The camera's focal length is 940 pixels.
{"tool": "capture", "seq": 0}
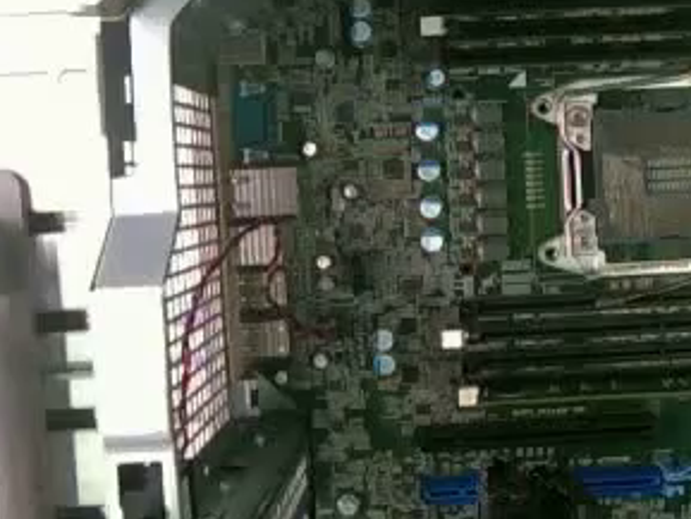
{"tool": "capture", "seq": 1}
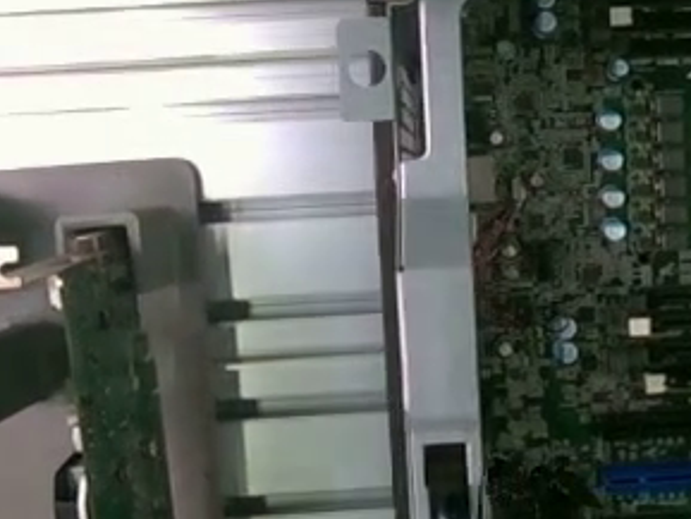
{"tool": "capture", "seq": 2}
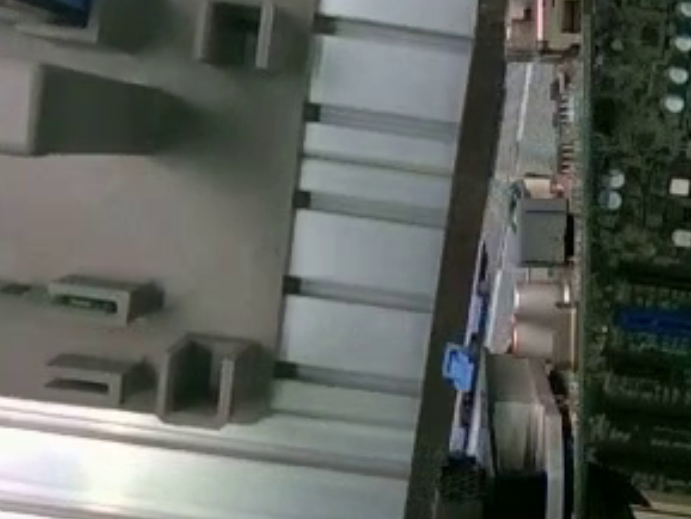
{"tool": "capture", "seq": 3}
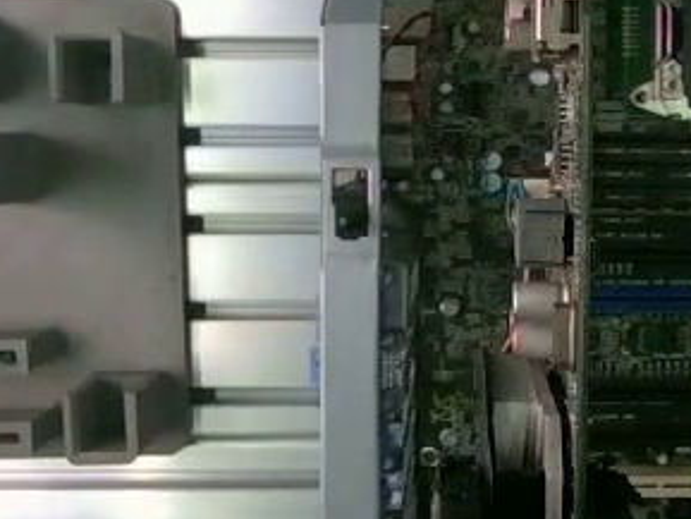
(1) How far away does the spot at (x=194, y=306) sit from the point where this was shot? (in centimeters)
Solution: 44.9 cm
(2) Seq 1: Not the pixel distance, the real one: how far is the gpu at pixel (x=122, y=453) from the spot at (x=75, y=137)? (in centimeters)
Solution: 13.1 cm
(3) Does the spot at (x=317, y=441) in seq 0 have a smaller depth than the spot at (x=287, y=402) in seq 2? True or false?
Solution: true
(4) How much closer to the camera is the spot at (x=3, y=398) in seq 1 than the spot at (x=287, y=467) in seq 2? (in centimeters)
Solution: 9.9 cm
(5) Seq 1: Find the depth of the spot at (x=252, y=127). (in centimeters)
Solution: 38.4 cm
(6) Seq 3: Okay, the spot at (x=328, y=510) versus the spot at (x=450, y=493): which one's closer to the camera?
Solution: the spot at (x=450, y=493)
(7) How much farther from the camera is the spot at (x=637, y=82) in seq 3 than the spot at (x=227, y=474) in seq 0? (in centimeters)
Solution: 9.5 cm
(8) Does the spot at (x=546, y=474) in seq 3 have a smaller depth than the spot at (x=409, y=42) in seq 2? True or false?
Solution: true
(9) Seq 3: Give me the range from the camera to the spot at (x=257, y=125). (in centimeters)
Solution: 43.6 cm
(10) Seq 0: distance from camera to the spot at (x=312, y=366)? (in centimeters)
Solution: 36.4 cm
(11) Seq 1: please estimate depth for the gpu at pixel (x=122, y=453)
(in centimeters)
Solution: 33.7 cm
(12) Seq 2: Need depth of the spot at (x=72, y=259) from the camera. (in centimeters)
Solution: 44.7 cm
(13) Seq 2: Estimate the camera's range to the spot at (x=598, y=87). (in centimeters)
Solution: 39.5 cm
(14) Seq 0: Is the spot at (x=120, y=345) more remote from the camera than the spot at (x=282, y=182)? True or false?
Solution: false
